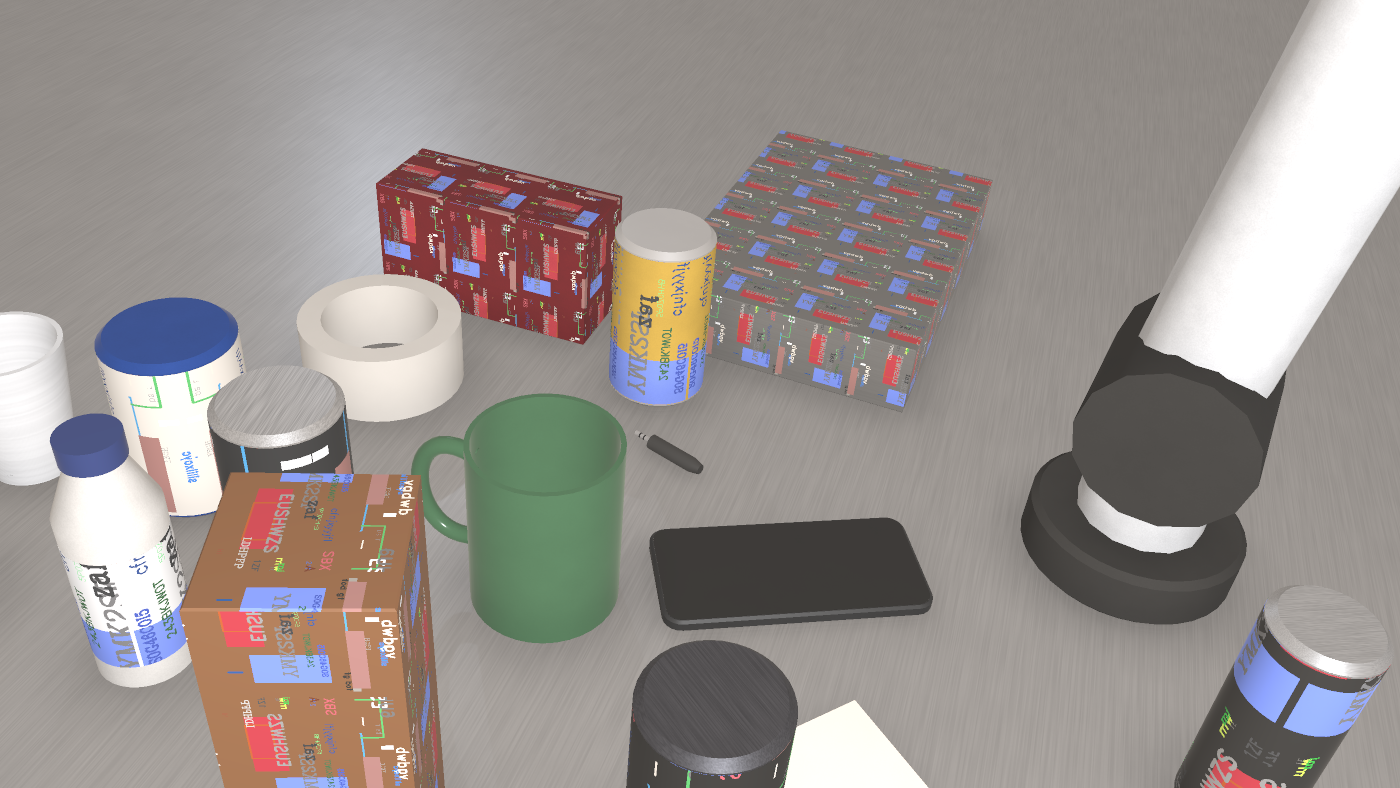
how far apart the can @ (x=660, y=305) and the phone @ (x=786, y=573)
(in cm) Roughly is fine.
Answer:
Just about 19 cm.
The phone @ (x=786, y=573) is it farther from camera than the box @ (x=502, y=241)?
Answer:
no
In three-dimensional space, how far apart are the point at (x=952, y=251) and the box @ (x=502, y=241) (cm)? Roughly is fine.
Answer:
Around 34 cm.
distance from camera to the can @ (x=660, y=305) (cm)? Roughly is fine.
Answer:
77 cm, roughly.
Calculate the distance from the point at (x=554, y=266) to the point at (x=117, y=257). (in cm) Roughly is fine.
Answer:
Estimated: 35 cm.
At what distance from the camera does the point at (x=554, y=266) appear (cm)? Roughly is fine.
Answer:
The point at (x=554, y=266) sits about 84 cm away.
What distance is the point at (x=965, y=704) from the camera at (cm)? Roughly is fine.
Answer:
Maybe 64 cm.
